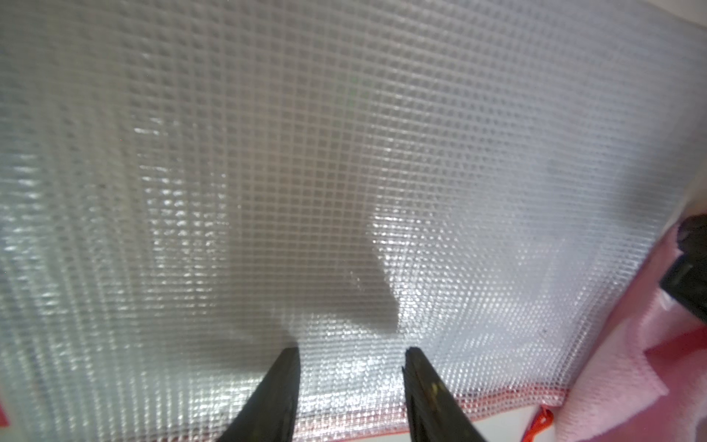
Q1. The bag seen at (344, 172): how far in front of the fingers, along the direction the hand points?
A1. 0.018 m

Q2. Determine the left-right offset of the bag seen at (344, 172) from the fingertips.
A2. Left 0.003 m

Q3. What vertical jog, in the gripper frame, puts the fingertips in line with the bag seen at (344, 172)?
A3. Up 0.064 m

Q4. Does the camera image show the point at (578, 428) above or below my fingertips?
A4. Below

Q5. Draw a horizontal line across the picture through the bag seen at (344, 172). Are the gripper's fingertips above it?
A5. No

